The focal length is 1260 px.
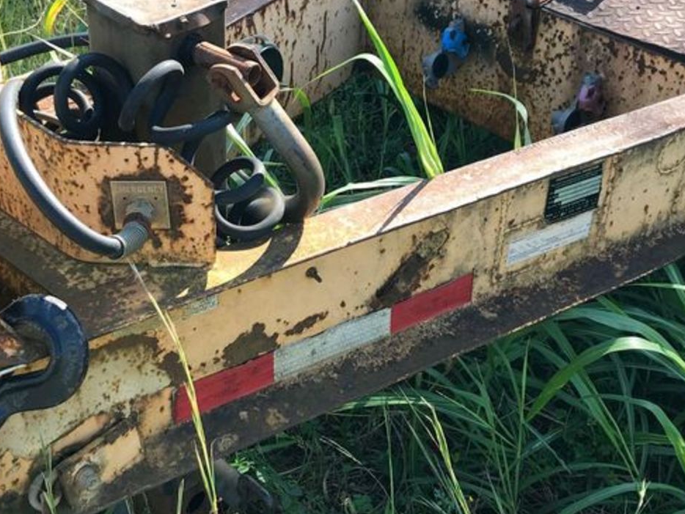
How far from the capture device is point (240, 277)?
6.27 ft

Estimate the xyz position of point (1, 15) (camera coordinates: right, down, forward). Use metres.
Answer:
(-1.08, -0.76, 3.94)

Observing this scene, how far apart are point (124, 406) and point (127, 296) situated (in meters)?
0.18

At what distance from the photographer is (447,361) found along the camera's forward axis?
2563mm

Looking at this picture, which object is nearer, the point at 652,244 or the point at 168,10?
the point at 168,10

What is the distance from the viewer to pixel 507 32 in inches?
111

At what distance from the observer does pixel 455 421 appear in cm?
282

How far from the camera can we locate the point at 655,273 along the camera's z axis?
309 centimetres

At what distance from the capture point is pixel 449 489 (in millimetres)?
2621

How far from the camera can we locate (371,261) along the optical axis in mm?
2060

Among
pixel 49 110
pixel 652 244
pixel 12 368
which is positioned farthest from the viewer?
pixel 652 244

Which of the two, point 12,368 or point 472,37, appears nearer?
point 12,368

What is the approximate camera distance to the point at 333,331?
2.10m

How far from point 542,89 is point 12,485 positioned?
1525mm

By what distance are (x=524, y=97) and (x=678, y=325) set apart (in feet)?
2.02

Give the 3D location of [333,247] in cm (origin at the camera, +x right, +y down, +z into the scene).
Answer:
(-1, -2, 199)

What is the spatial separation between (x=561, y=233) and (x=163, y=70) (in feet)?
2.76

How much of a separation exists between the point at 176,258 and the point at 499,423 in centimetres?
106

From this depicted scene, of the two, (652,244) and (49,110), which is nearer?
(49,110)

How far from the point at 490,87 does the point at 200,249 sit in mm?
1217

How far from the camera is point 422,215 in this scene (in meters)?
2.07

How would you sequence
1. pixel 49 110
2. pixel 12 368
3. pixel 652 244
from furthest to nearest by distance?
pixel 652 244 > pixel 49 110 > pixel 12 368

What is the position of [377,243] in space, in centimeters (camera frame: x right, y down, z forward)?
(6, -2, 204)
